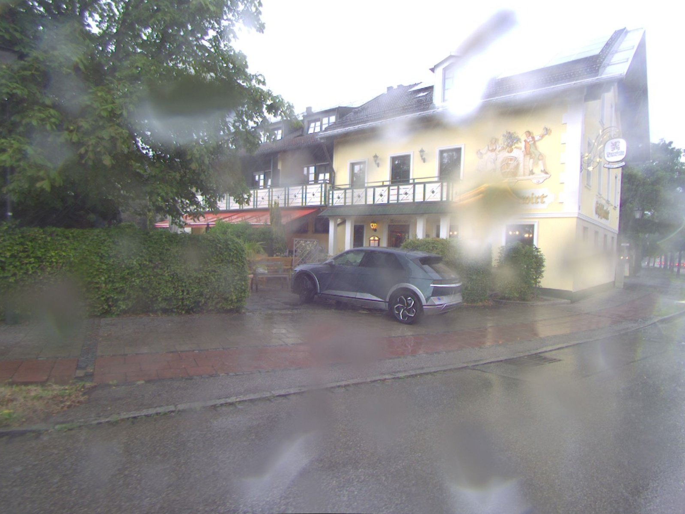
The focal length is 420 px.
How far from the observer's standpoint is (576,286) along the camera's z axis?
1507 cm

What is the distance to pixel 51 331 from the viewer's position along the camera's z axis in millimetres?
6706

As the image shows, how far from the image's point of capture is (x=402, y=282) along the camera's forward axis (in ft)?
31.0

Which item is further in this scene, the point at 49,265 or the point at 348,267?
the point at 348,267

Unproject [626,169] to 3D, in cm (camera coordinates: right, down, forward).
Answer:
(1753, -520, 2685)

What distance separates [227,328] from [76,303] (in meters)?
2.79

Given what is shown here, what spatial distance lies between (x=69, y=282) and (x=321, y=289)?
5.58 metres

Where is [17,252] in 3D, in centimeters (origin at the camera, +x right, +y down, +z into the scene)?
(-550, -8, 692)

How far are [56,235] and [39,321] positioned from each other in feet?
4.79

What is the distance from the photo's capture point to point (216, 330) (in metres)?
8.48

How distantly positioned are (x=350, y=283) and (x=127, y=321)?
4.96m

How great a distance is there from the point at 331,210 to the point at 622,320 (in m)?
11.6

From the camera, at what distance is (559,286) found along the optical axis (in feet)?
48.4

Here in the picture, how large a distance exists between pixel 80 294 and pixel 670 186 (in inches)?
1276

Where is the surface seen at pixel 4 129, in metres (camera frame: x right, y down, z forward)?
(-5.43, -1.96, 6.58)

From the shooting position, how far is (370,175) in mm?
19379

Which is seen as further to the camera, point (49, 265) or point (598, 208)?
point (598, 208)

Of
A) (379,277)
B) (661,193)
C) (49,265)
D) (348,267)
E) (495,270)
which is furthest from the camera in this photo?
(661,193)

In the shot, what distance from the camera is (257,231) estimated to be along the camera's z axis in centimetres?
1902

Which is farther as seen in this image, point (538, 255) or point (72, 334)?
point (538, 255)

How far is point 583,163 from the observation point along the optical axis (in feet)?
50.7

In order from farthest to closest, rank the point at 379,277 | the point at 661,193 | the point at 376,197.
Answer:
1. the point at 661,193
2. the point at 376,197
3. the point at 379,277

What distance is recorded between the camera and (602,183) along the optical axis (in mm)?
19460
